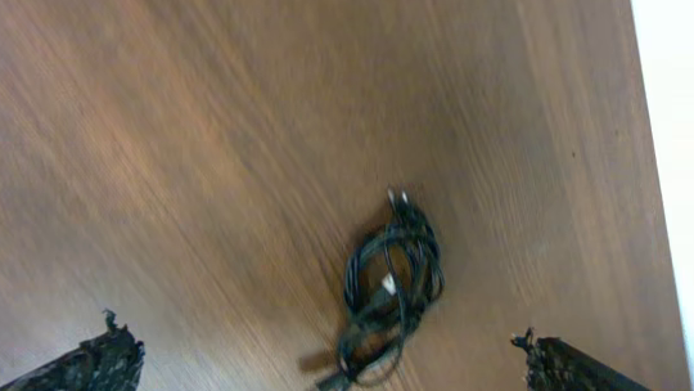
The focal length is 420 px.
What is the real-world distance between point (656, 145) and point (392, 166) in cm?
36.1

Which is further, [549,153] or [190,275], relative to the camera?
[549,153]

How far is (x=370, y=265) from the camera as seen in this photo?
0.356 meters

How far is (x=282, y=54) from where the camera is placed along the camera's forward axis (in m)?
0.295

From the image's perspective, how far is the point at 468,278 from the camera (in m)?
0.406

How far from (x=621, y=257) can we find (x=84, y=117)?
1.875 ft

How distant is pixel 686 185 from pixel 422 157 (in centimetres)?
36.0

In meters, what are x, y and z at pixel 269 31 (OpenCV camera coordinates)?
(-0.053, -0.112, 0.289)

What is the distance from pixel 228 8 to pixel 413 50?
0.145 metres

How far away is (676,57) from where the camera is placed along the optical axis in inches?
16.86

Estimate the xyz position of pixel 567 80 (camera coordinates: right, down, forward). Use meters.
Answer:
(0.218, -0.114, 0.415)

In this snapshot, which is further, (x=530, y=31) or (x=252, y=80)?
(x=530, y=31)

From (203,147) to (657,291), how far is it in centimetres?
60.6

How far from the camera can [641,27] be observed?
17.28 inches

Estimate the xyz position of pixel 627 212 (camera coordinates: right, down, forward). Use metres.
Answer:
(0.335, 0.021, 0.497)

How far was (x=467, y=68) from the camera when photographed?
0.362m

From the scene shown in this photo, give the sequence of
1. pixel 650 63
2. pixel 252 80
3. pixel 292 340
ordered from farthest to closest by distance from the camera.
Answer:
pixel 650 63, pixel 292 340, pixel 252 80

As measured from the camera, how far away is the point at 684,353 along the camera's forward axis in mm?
622

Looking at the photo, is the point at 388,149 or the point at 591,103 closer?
the point at 388,149

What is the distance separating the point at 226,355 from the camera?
316 millimetres

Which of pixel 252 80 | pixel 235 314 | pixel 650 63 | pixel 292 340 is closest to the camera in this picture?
pixel 252 80

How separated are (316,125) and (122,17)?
0.140 meters

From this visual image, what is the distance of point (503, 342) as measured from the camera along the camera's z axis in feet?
1.461
